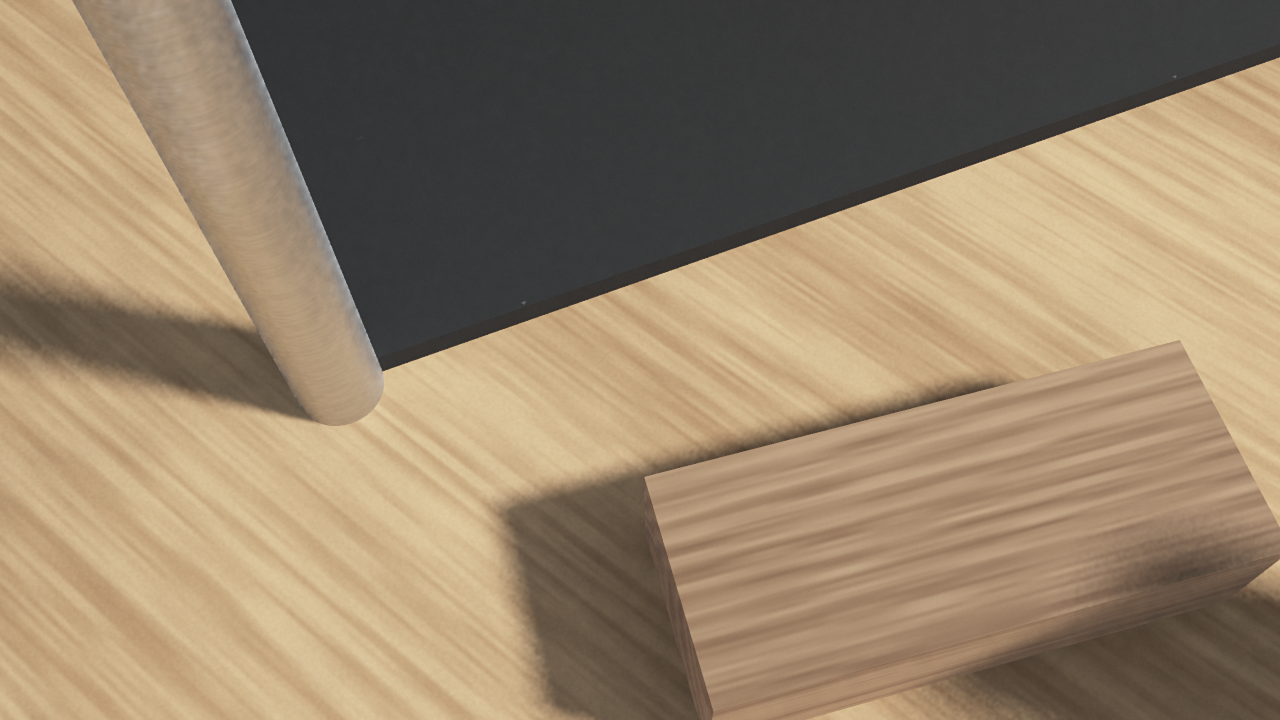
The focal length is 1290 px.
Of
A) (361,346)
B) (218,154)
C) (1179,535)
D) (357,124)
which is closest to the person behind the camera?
(218,154)

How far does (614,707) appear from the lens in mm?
221

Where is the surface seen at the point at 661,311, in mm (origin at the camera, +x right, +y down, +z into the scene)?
(4, -10, 257)

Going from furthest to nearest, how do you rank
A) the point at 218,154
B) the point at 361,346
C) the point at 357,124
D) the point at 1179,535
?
the point at 357,124 → the point at 361,346 → the point at 1179,535 → the point at 218,154

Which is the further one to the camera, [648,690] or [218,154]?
[648,690]

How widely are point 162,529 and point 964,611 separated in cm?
14.3

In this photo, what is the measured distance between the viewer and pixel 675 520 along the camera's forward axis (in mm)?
208

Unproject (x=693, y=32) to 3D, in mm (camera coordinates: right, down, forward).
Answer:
(12, -72, 283)

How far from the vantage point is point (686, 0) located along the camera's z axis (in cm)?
28.8

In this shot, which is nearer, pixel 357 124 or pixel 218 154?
pixel 218 154

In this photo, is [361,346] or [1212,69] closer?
[361,346]

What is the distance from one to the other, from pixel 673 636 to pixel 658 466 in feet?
0.106

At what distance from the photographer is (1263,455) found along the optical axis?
0.241m

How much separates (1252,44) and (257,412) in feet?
0.733

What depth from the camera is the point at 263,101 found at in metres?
0.173

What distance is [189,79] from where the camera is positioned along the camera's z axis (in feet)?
0.520

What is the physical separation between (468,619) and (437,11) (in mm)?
138

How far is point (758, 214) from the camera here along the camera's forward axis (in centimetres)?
26.1

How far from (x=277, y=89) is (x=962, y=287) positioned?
0.493ft

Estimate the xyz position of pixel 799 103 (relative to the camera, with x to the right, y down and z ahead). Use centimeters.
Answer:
(3.4, -5.4, 27.4)

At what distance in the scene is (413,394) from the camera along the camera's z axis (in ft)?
0.817

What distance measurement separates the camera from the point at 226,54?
0.526 feet
